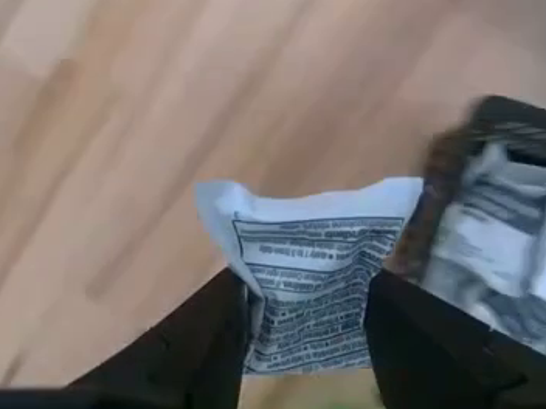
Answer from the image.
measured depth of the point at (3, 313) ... 209 mm
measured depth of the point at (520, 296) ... 195 mm
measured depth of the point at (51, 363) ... 216 mm
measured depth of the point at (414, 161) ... 216 mm
